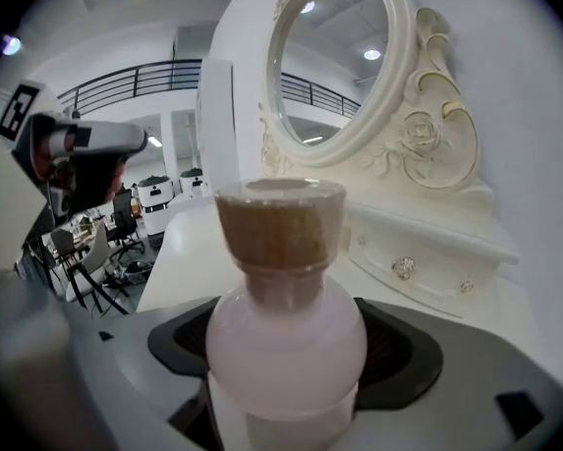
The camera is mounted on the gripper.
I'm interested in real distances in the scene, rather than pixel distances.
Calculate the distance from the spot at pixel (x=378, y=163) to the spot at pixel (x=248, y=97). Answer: 82.9 cm
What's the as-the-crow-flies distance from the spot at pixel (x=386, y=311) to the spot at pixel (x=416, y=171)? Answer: 21.8 cm
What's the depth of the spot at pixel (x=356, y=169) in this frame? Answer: 26.7 cm
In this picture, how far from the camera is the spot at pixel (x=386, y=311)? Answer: 6.8 cm
